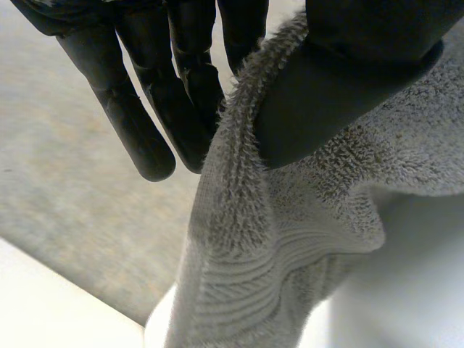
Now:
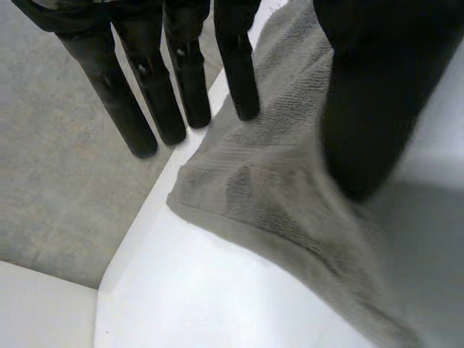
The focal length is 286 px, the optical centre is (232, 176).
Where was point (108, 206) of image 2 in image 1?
[166, 256]
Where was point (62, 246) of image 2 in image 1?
[125, 284]
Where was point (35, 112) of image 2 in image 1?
[132, 177]
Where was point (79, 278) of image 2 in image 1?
[131, 313]
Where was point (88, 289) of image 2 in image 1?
[136, 324]
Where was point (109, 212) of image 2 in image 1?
[166, 262]
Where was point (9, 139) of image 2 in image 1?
[108, 194]
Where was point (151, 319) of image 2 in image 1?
out of view
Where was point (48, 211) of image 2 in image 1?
[122, 253]
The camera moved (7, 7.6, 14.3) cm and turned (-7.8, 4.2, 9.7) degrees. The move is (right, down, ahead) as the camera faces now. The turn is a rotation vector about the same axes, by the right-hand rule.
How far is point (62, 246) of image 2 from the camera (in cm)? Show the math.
Match in image 1: (125, 284)
Lens distortion: small
With the camera's turn undone = (125, 284) rotated by (7.8, -4.2, -9.7) degrees = (122, 262)
Shift in x = 122 − 62 = 60 px
Pixels from centre = 122 − 232 = -110 px
Depth = (focal length × move right − pixels from centre × move ahead) ÷ shift = (286 × 7 − (-110) × 14.3) ÷ 60 = (2002 − (-1573)) ÷ 60 = 3575 ÷ 60 = 59.6 cm
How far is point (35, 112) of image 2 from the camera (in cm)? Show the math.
Match in image 1: (132, 177)
Lens distortion: small
With the camera's turn undone = (132, 177) rotated by (7.8, -4.2, -9.7) degrees = (106, 157)
Shift in x = 106 − 35 = 71 px
Pixels from centre = 106 − 232 = -126 px
Depth = (focal length × move right − pixels from centre × move ahead) ÷ shift = (286 × 7 − (-126) × 14.3) ÷ 71 = (2002 − (-1801.8)) ÷ 71 = 3803.8 ÷ 71 = 53.6 cm
